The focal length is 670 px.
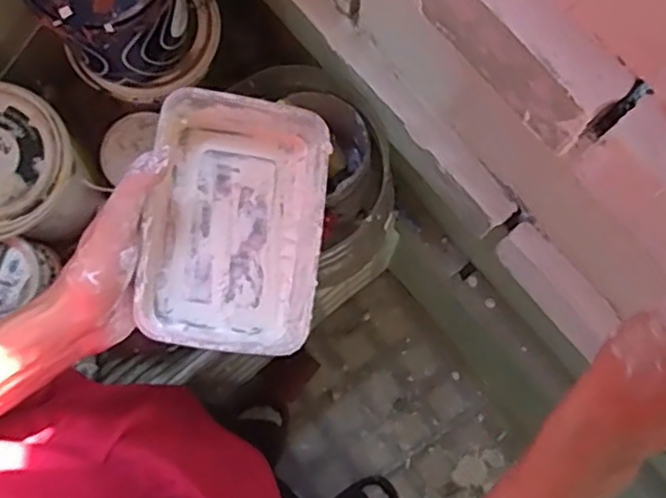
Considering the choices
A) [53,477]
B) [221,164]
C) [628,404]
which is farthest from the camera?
[221,164]

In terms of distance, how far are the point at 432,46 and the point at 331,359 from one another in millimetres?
861

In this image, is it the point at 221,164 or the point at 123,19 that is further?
the point at 123,19

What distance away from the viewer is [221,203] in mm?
480

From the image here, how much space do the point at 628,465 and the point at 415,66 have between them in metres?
0.514

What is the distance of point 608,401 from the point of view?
31.6 cm

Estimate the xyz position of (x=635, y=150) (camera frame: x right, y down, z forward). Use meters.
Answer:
(0.193, -0.063, 0.428)

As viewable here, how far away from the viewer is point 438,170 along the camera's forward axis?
734 mm

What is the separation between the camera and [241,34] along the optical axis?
1.014 m

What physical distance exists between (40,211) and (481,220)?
505 millimetres

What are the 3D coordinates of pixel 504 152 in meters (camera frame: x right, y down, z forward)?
(0.179, -0.101, 0.700)

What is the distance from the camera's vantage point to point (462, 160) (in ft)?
2.363

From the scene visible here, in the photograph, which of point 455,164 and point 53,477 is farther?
point 455,164

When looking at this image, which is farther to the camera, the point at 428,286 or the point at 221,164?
the point at 428,286

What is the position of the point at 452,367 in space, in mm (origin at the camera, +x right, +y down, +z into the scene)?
(254, 254, 1432)

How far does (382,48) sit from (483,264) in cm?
34.8

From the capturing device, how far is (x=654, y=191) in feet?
1.414

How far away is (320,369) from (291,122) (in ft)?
3.354

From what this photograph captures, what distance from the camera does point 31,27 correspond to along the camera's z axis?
831 millimetres

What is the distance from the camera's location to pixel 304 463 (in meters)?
1.409

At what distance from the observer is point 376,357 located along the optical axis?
4.709ft

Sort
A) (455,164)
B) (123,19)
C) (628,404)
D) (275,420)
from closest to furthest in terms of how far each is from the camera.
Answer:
(628,404) → (123,19) → (455,164) → (275,420)

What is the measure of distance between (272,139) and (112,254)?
6.02 inches
